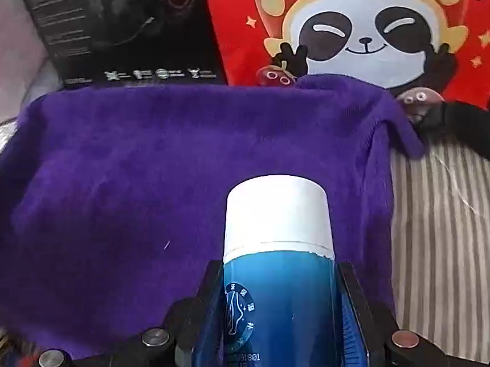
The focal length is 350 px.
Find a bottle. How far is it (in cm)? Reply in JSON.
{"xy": [281, 300], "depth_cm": 8.9}
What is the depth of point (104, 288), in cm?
20.4
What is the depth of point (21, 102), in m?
0.326
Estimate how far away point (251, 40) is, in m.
0.248
